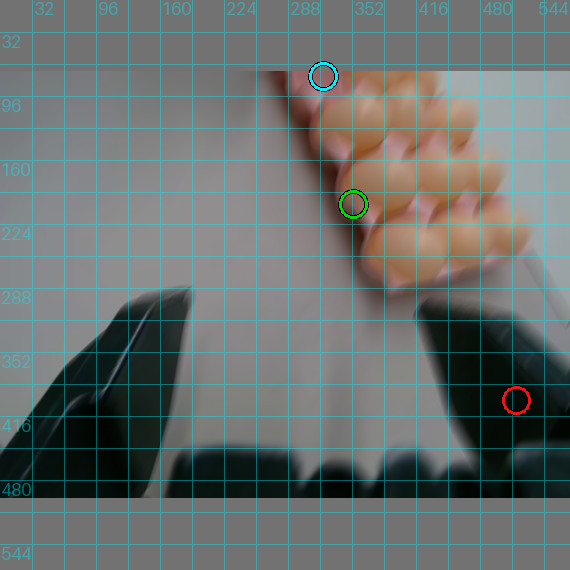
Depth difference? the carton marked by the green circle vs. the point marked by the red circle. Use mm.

162

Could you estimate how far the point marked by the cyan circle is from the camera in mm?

276

